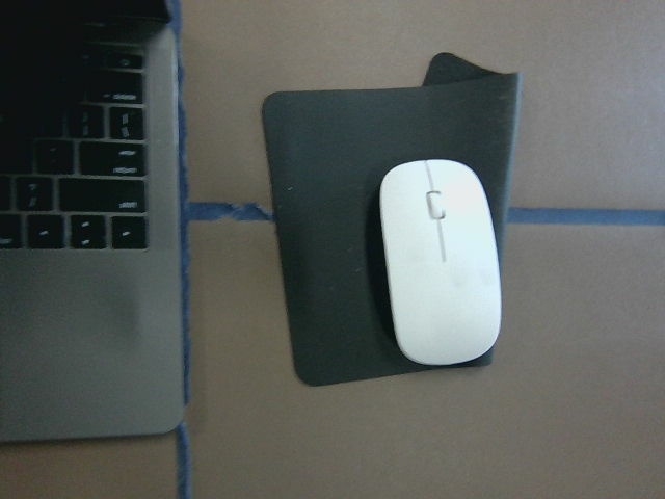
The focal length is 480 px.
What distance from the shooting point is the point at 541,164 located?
11.50 inches

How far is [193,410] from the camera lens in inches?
9.79

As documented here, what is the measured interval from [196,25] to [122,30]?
0.125 ft

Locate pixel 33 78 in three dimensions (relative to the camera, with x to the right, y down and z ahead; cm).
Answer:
(-14.5, -8.5, 23.4)

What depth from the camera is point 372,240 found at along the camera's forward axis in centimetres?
26.7

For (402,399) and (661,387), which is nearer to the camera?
(402,399)

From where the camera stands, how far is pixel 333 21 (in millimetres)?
273

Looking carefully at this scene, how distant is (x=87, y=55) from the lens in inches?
9.40

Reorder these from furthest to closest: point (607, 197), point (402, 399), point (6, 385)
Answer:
1. point (607, 197)
2. point (402, 399)
3. point (6, 385)

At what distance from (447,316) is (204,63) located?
186 mm

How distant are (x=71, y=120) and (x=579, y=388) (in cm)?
31.6

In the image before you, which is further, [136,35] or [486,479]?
[486,479]

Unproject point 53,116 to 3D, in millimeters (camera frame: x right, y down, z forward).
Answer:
(-136, -66, 235)

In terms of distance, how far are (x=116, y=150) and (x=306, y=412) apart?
6.54 inches

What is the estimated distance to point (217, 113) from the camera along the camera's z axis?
0.847ft

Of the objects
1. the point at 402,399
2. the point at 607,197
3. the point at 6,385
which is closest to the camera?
the point at 6,385

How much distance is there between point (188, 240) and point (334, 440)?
0.132 metres

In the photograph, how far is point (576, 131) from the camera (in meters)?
0.297

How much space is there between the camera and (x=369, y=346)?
0.264 m

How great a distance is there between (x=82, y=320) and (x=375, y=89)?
0.645 ft

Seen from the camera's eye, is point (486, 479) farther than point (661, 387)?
No

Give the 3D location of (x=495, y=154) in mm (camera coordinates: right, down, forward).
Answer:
(94, -57, 281)

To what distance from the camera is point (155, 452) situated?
0.799 ft
